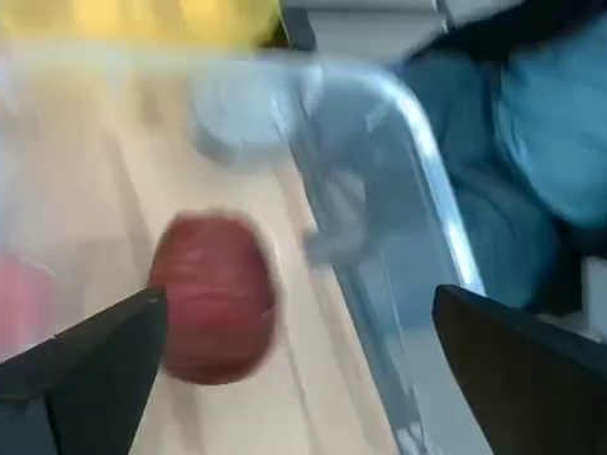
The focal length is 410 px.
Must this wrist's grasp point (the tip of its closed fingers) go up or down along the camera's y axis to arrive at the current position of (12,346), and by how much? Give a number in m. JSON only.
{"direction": "down", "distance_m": 0.049}

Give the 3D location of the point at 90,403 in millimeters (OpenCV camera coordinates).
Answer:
(-36, 30, 65)

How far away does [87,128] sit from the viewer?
28.3cm

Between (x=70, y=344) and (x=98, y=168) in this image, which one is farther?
(x=98, y=168)

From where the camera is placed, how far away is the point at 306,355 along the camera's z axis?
29.2 cm

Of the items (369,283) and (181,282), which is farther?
(369,283)

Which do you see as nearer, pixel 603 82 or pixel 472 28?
pixel 603 82

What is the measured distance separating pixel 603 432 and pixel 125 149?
0.299 metres

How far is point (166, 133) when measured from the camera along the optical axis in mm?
307

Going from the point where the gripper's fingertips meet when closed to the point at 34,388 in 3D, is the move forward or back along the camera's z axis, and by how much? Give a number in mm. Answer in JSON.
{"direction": "back", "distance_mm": 56}

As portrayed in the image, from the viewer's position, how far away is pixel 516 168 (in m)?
0.665

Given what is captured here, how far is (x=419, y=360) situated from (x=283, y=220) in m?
0.153

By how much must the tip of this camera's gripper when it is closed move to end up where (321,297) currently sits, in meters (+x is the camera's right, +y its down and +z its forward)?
(0.012, 0.033, 0.202)

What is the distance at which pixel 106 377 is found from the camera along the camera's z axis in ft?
0.231

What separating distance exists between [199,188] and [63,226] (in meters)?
0.096

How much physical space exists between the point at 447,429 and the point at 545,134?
0.484m

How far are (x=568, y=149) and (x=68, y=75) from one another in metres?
0.629

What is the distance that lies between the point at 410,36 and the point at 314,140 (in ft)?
5.656

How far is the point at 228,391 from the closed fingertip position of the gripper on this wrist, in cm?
18.1

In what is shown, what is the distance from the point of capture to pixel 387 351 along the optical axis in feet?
1.045

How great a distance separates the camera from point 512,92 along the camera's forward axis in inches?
25.78

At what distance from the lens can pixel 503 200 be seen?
0.662 metres

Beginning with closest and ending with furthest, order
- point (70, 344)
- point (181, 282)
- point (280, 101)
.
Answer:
1. point (70, 344)
2. point (181, 282)
3. point (280, 101)

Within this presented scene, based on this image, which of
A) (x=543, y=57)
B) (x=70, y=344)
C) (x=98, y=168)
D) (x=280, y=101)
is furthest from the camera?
(x=543, y=57)

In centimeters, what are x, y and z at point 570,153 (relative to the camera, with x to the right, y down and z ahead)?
(37.3, -10.4, 60.2)

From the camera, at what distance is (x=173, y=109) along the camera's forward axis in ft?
1.036

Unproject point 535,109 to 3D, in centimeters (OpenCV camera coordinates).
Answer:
(33.8, -17.3, 62.5)
